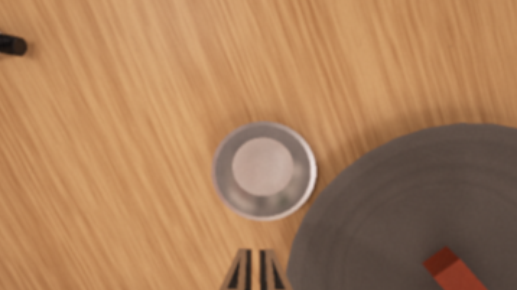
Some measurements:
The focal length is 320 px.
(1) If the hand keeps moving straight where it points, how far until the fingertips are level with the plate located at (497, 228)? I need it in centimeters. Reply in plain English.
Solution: To be level with the plate located at (497, 228), the gripper must still advance 12.6 cm.
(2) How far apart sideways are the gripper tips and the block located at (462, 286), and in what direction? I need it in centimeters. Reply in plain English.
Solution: The sideways correction needed to align the end effector with the block located at (462, 286) is 15.5 cm to the right.
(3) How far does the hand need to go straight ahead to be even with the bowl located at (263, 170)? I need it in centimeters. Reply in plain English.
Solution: The forward offset of the bowl located at (263, 170) from the gripper's fingertips along the approach axis is 12.9 cm.
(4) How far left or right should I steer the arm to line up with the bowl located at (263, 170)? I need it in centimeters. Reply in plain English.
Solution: The lateral offset of the bowl located at (263, 170) from the gripper fingertips is 0.6 cm to the right.
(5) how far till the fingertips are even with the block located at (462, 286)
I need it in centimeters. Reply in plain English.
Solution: The forward offset of the block located at (462, 286) from the gripper's fingertips along the approach axis is 10.8 cm.
